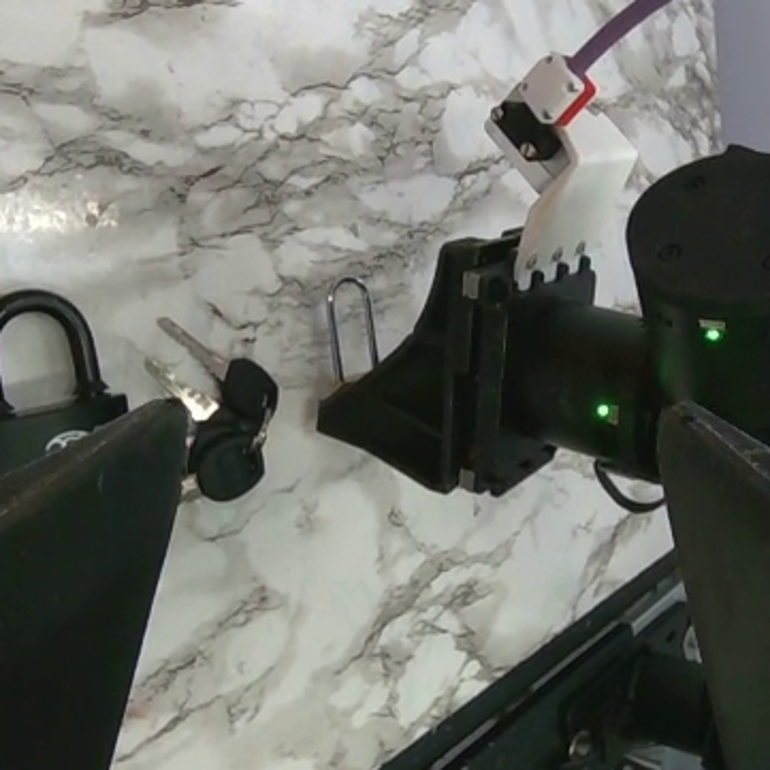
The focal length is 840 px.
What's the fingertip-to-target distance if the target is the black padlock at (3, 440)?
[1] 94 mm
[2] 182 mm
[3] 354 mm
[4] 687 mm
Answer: 2
